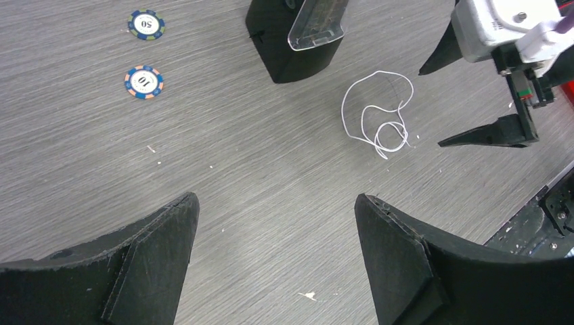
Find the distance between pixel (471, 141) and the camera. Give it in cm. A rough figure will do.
About 28 cm from the camera.
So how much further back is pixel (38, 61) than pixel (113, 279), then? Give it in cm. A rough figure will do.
23 cm, approximately.
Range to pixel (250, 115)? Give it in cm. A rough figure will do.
Roughly 37 cm from the viewpoint.
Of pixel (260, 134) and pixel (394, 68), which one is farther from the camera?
Pixel (394, 68), by depth.
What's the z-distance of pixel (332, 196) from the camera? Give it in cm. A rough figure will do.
It's roughly 38 cm from the lens.
